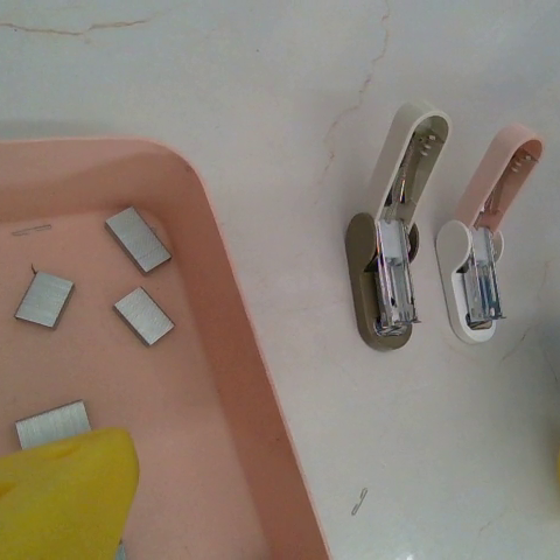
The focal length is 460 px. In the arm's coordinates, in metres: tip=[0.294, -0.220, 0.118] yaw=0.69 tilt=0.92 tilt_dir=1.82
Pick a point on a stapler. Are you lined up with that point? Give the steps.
Stapler: pixel (392, 258)
Spot straight below the gripper: (220, 451)
Offset right in the image: about 0.069 m
Offset up in the image: about 0.085 m
Image right, in the arm's axes = (cos(yaw), sin(yaw)) = (cos(0.69), sin(0.69)) = (0.771, 0.637)
Image up, in the arm's axes = (-sin(yaw), cos(yaw)) = (-0.637, 0.771)
Move = offset right * image right + offset up * image up = 0.069 * (0.771, 0.637) + 0.085 * (-0.637, 0.771) = (-0.001, 0.109) m
New position = tip + move = (0.294, -0.220) + (-0.001, 0.109) = (0.293, -0.111) m
Distance to move = sqrt((-0.001)^2 + 0.109^2) = 0.109 m
Lined up (within 0.02 m)? 0.109 >= 0.02, so no
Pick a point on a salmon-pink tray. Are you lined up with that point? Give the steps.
Salmon-pink tray: pixel (217, 303)
Spot straight below the gripper: (220, 451)
Offset right in the image: about -0.013 m
Offset up in the image: about 0.051 m
Image right, in the arm's axes = (cos(yaw), sin(yaw)) = (cos(0.69), sin(0.69)) = (0.771, 0.637)
Image up, in the arm's axes = (-sin(yaw), cos(yaw)) = (-0.637, 0.771)
Move = offset right * image right + offset up * image up = -0.013 * (0.771, 0.637) + 0.051 * (-0.637, 0.771) = (-0.043, 0.031) m
New position = tip + move = (0.294, -0.220) + (-0.043, 0.031) = (0.251, -0.189) m
Distance to move = sqrt((-0.043)^2 + 0.031^2) = 0.053 m
Lined up (within 0.02 m)? 0.053 >= 0.02, so no
